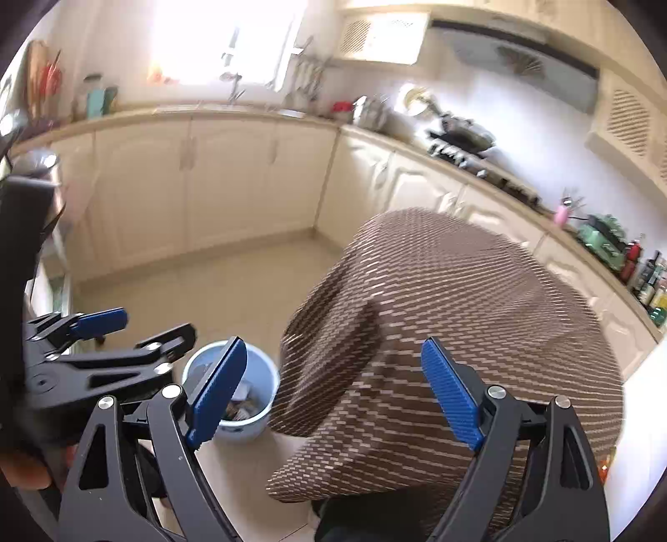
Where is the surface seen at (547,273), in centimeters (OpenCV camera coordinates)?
(50.2, 0.5, 44.7)

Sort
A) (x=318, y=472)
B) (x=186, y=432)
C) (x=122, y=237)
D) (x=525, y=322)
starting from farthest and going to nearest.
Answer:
(x=122, y=237), (x=525, y=322), (x=318, y=472), (x=186, y=432)

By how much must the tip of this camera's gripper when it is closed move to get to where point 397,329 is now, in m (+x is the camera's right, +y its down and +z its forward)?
(0.052, 0.011, 0.074)

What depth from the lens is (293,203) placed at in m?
1.50

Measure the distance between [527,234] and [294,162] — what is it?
1.20m

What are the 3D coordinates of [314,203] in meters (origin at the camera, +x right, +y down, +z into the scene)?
(-0.116, -0.433, 1.608)

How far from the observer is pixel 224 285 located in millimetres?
1185

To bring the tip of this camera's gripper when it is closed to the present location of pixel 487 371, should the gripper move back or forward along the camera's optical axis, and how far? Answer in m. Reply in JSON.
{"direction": "forward", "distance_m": 0.049}

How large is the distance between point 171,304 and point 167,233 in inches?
13.49

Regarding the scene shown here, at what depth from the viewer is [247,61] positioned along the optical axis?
128.3 cm

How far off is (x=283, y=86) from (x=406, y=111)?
0.91 meters

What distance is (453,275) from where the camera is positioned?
302mm

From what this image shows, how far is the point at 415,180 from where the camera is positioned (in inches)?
44.23

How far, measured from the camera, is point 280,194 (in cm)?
138.9

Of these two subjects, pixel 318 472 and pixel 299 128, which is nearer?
pixel 318 472

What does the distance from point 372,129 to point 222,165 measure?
3.521 feet

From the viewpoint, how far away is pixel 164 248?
107.2 centimetres

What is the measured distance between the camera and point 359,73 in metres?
1.71

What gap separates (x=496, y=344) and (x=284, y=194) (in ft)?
4.49

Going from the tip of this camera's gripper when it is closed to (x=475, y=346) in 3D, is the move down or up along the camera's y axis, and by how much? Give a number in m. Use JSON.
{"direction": "down", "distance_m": 0.032}

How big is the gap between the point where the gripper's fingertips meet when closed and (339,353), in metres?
0.16

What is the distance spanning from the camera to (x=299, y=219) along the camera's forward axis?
1.62 meters

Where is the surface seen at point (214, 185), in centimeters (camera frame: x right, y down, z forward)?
(-55.8, -40.8, 108.2)

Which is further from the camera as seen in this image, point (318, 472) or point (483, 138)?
point (483, 138)

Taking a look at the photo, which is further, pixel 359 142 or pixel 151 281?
pixel 359 142

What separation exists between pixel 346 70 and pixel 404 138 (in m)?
0.80

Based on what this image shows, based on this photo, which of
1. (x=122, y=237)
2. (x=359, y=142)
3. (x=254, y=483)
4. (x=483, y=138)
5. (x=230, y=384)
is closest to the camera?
(x=230, y=384)
